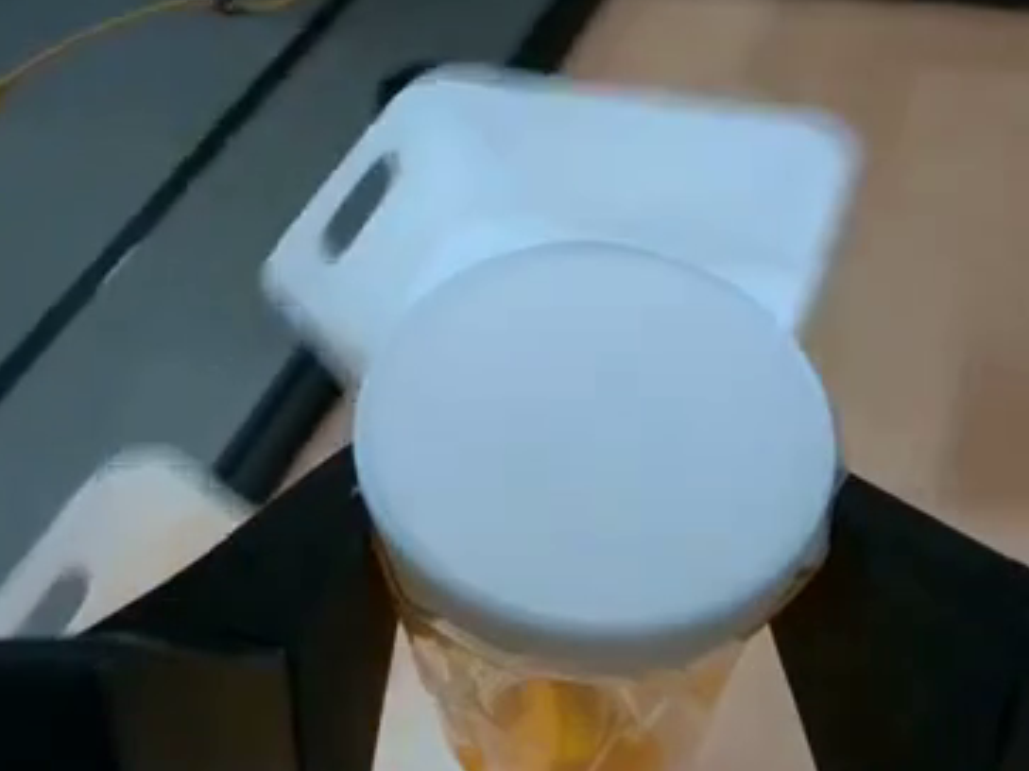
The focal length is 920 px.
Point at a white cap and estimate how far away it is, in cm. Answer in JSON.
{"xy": [596, 443], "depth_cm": 8.4}
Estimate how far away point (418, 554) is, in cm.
7.8
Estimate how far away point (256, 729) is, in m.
0.054
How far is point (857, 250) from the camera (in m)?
0.403
